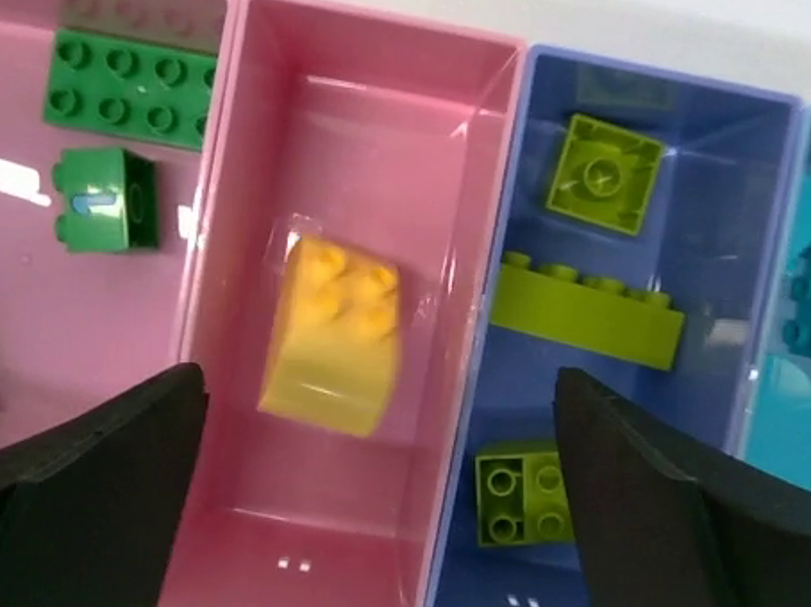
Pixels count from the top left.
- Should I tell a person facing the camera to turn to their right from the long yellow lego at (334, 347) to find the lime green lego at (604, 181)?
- no
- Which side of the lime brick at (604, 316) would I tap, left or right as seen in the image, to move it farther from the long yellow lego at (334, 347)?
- left
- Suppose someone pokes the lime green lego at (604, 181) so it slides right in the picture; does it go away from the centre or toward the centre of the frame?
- away from the centre
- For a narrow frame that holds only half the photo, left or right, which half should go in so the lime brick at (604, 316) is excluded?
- left
